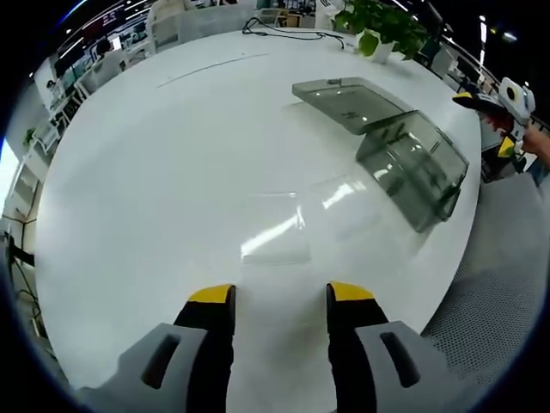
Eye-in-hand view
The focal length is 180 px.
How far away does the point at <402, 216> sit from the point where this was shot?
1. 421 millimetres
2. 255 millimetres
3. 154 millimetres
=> 3
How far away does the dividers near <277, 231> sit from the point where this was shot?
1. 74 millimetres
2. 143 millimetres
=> 2
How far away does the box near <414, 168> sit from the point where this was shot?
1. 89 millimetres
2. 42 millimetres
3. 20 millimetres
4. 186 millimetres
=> 4
